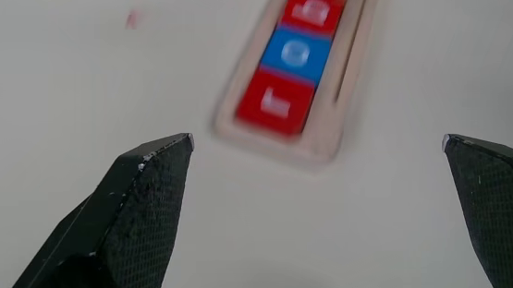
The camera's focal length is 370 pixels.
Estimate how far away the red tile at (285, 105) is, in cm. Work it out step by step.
Physical span ≈ 3.0 cm
Edge pixels: (246, 92), (307, 113)
Span in the image = √((307 - 246)² + (113 - 92)²) = 65 px
Distance = focal length · physical span / span in the image = 370 · 3.0 / 65 = 17.1 cm
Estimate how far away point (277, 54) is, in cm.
18.5
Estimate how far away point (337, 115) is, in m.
0.18
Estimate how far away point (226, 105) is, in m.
0.17
